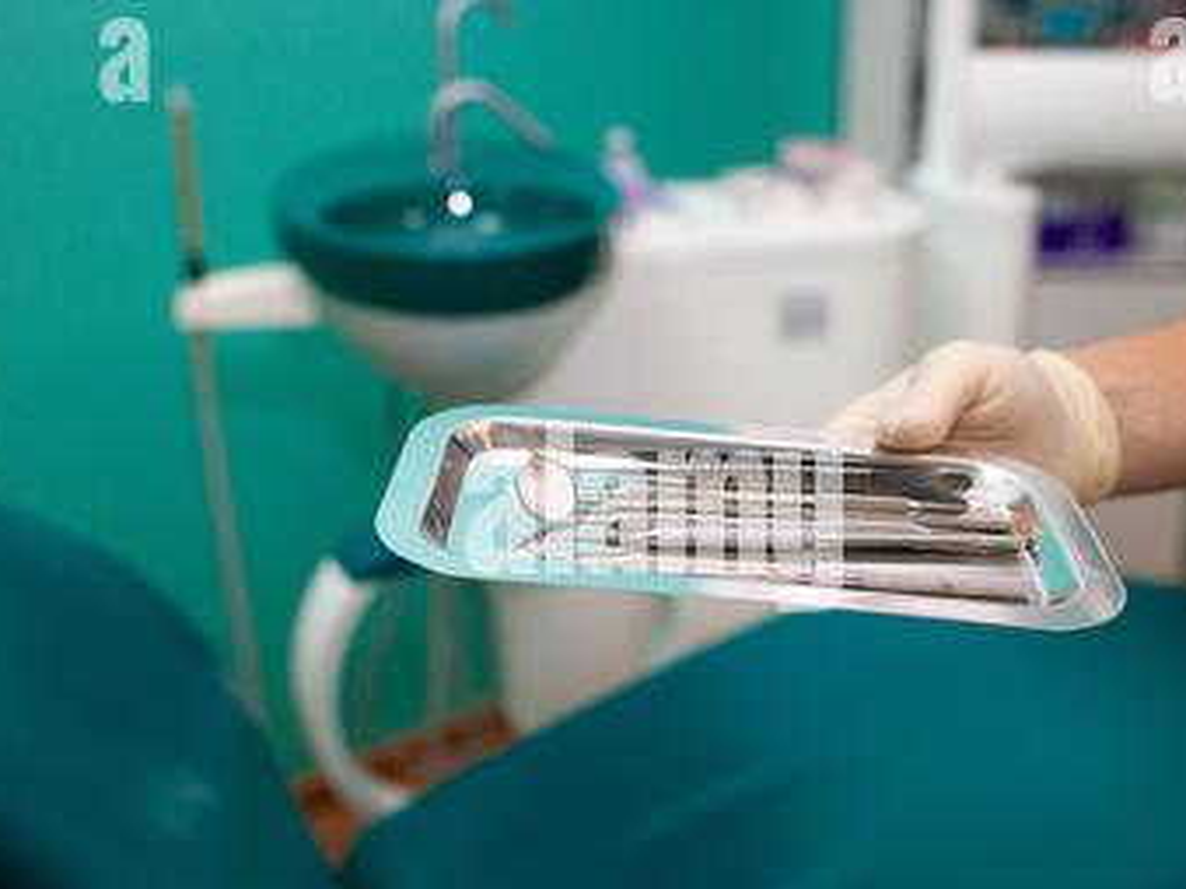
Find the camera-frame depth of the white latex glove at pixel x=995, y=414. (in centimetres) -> 64.7 centimetres
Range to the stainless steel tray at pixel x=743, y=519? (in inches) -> 22.7 inches
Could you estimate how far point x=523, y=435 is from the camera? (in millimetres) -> 597 millimetres
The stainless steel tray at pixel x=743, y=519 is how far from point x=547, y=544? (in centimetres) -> 6.2 centimetres
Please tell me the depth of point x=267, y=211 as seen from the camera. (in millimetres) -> 806 millimetres
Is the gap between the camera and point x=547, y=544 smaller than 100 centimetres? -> yes
